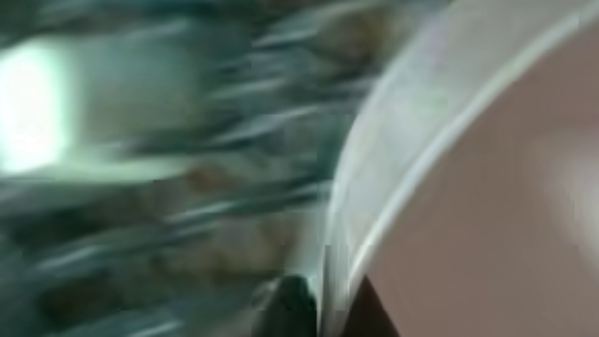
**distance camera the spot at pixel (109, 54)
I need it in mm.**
The spot at pixel (109, 54) sits about 301mm away.

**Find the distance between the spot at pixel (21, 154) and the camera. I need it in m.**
0.294m.

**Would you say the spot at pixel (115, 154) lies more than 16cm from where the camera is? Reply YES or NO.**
YES

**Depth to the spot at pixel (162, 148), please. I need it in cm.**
The spot at pixel (162, 148) sits about 32.7cm away.

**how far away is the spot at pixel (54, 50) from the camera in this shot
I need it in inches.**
Roughly 11.2in.

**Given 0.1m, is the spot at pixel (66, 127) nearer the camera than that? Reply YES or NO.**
NO

